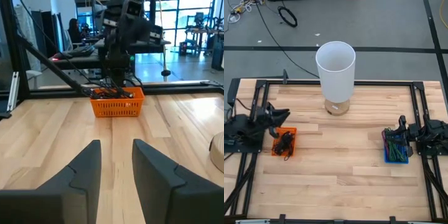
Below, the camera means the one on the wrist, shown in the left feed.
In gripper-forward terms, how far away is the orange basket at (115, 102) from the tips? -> 430 mm
